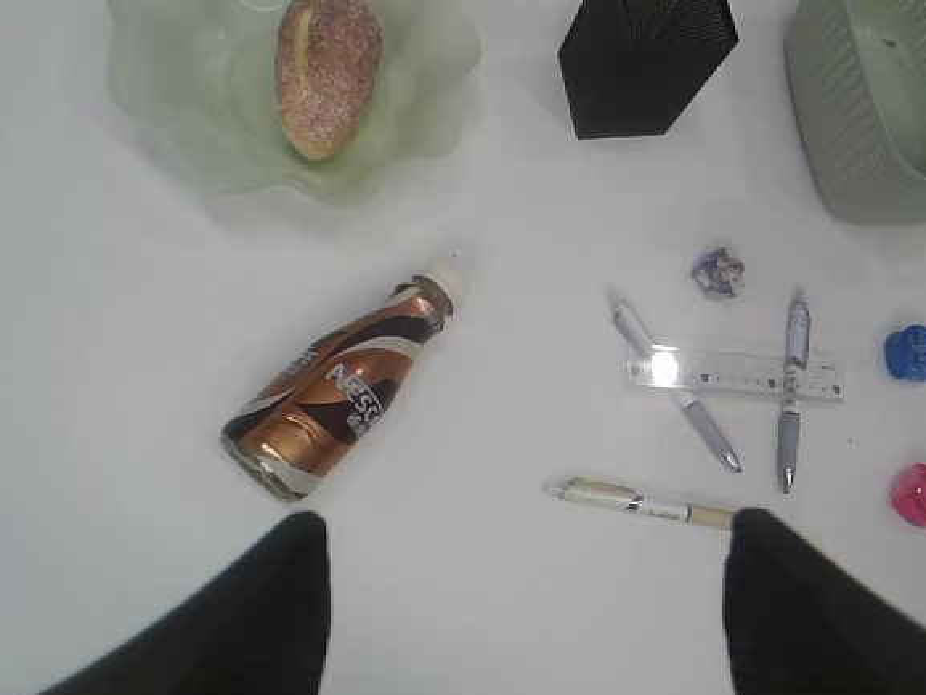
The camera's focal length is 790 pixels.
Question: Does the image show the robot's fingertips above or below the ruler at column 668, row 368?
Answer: The robot's fingertips appear below the ruler at column 668, row 368 in the image.

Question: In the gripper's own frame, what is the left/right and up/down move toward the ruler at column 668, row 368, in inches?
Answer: The sideways and vertical offset from the gripper's axis to the ruler at column 668, row 368 is 3.9 inches to the right and 4.9 inches down.

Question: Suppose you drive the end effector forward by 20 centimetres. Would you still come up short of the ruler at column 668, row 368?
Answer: yes

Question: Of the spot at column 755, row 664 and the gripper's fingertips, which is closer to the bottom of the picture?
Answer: The spot at column 755, row 664 is nearer the bottom of the picture than the gripper's fingertips.

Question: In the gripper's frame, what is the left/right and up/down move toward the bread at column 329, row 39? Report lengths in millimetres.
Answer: The gripper should go 114 millimetres to the left and 80 millimetres up.

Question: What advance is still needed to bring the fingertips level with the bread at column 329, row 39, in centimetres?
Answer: Looks like 40.4 centimetres.

